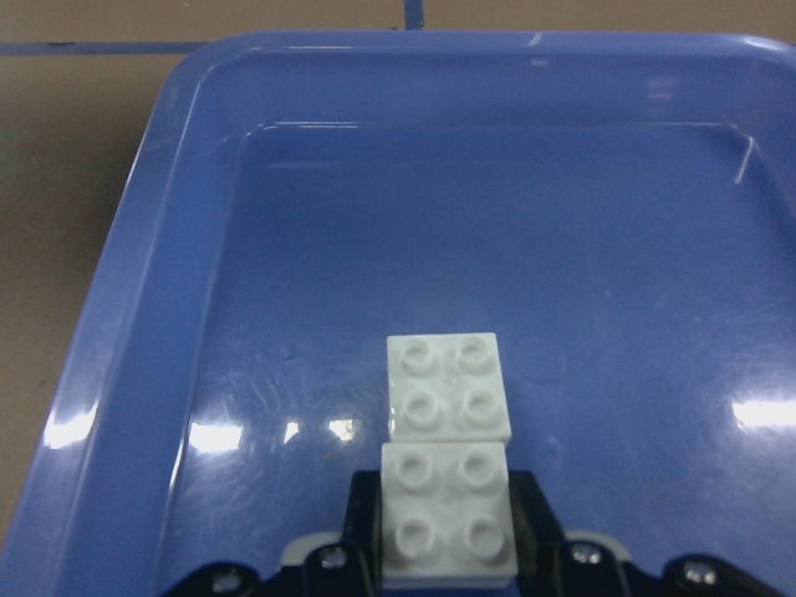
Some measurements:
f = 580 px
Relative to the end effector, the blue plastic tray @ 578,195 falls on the right.
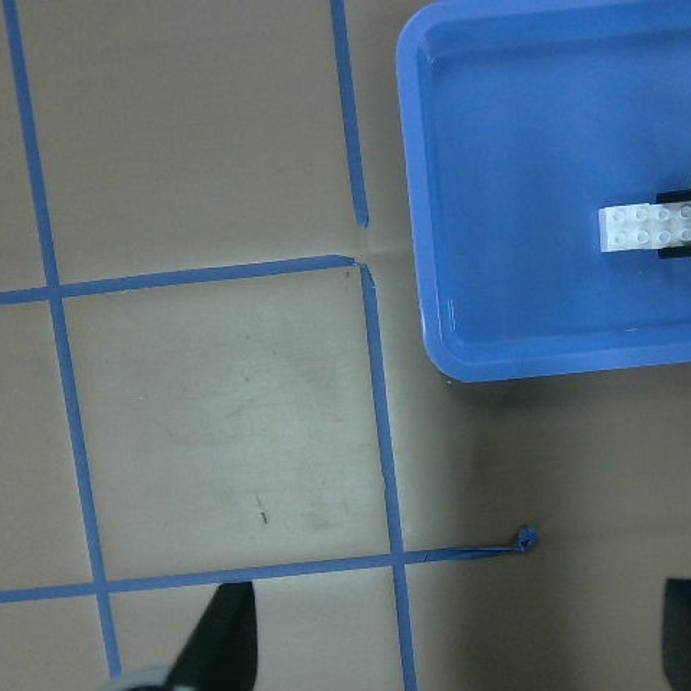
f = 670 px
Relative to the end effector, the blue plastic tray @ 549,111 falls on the right.
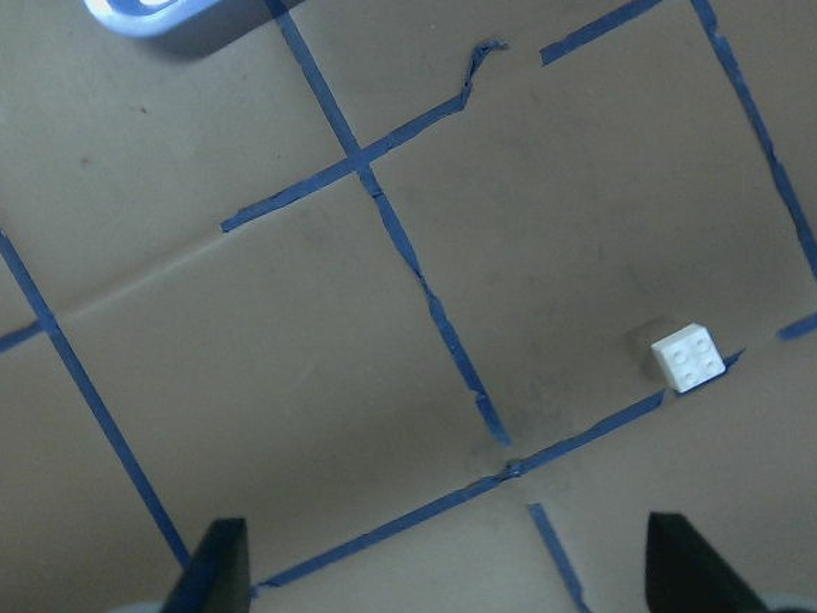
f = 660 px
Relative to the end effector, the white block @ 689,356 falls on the right.
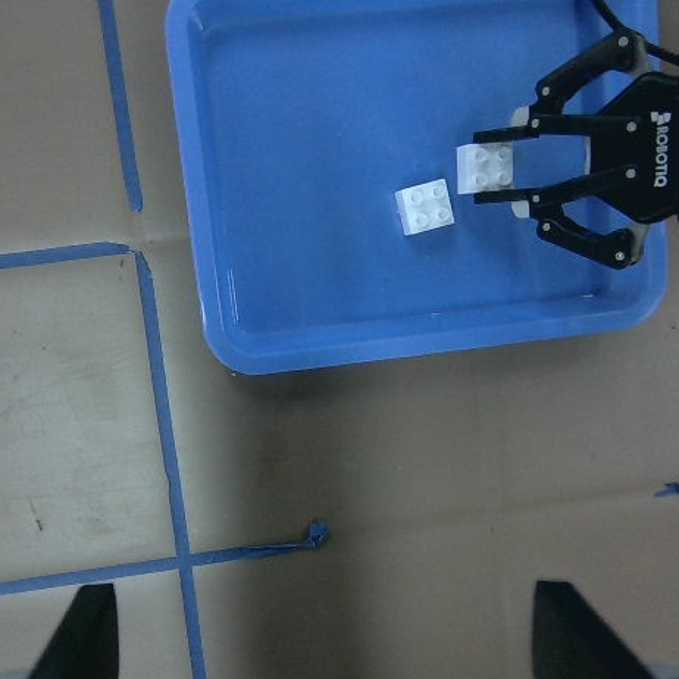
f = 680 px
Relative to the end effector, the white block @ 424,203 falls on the right.
